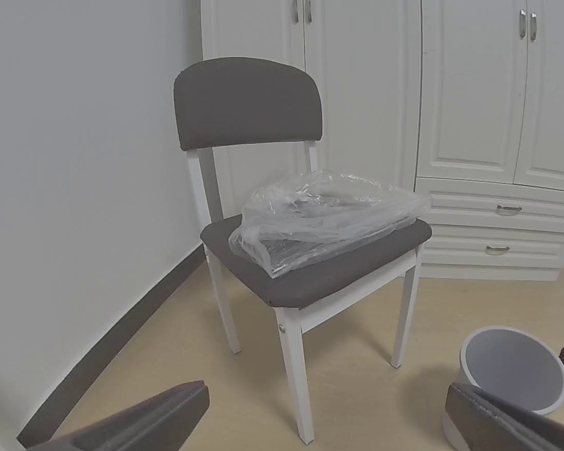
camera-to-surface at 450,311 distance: 82.0 cm
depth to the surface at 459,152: 81.7 cm
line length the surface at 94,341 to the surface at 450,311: 124.5 cm
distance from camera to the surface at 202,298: 108.7 cm
